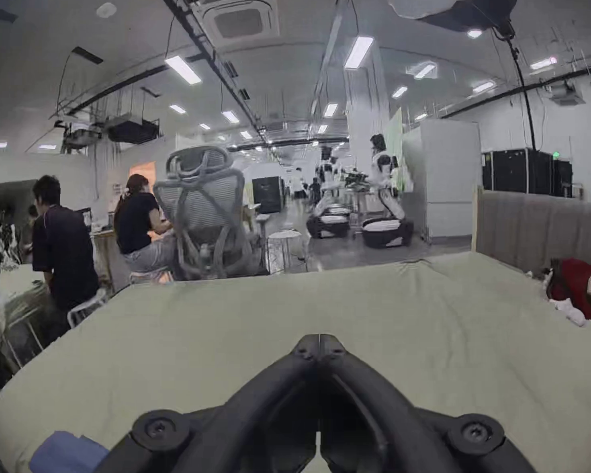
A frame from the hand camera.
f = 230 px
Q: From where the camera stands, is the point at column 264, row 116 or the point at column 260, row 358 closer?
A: The point at column 260, row 358
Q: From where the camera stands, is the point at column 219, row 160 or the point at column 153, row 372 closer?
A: The point at column 153, row 372
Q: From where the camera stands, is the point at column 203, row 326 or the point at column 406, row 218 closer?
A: The point at column 203, row 326
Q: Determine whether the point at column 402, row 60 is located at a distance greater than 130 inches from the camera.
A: Yes
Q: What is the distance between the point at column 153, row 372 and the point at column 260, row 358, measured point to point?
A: Around 11.6 inches
